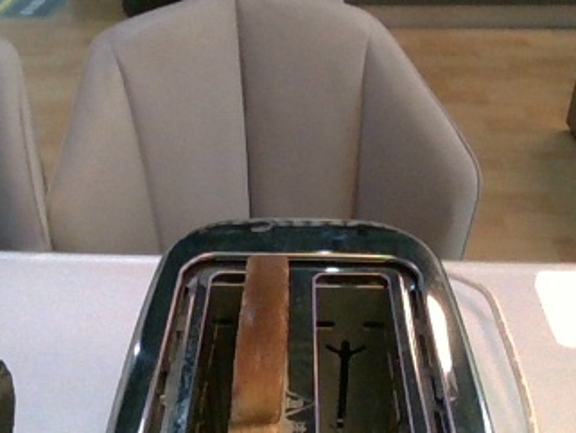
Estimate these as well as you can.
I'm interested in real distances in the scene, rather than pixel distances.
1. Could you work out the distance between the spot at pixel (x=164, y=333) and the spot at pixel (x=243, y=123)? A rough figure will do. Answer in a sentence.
The actual distance between the spot at pixel (x=164, y=333) and the spot at pixel (x=243, y=123) is close to 57 centimetres.
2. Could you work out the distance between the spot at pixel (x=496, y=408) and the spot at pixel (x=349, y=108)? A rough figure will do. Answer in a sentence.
The actual distance between the spot at pixel (x=496, y=408) and the spot at pixel (x=349, y=108) is close to 44 centimetres.
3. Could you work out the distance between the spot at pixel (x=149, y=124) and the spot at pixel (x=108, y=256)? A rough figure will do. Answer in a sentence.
The actual distance between the spot at pixel (x=149, y=124) and the spot at pixel (x=108, y=256) is close to 19 centimetres.
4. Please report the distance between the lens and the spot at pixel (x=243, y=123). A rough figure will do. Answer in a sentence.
Measured from the camera, the spot at pixel (x=243, y=123) is 89 centimetres away.
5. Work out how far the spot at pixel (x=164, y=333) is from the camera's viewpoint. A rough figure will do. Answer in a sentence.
Along the camera's viewing axis, the spot at pixel (x=164, y=333) is 34 centimetres out.
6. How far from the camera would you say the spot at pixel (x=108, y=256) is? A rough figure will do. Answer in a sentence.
The z-distance from the camera to the spot at pixel (x=108, y=256) is 72 centimetres.
